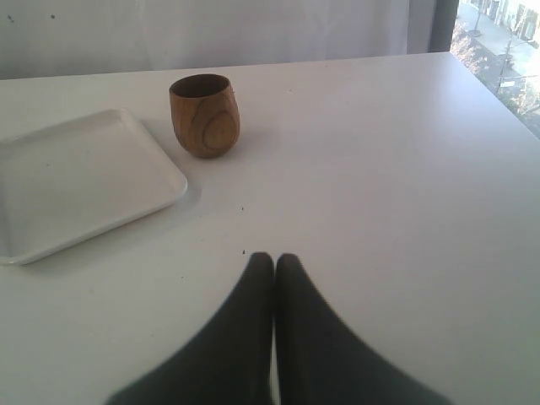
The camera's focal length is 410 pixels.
Question: Between pixel (520, 284) and the white tray @ (83, 176), which is further from where the shot was taken?
Answer: the white tray @ (83, 176)

Question: Report the point-to-point distance between pixel (124, 221) and the white tray @ (83, 176). No need to be exact. Say it as you would aloud.
Answer: one hundred nineteen millimetres

Question: Between pixel (83, 18) and the wooden cup @ (204, 114), which is further from where the shot was taken?
Answer: pixel (83, 18)

